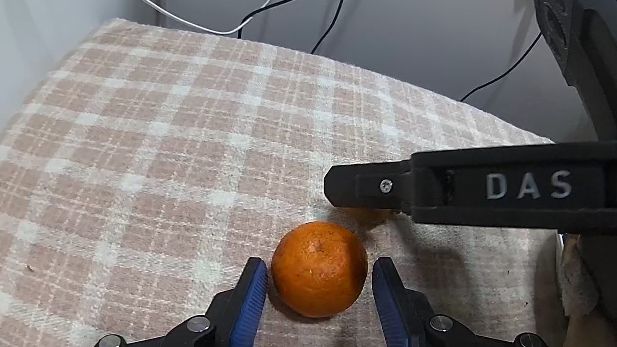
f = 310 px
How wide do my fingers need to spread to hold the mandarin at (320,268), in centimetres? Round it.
~4 cm
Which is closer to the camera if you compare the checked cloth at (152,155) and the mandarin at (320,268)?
the mandarin
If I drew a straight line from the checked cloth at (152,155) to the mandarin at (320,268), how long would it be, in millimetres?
~107 mm
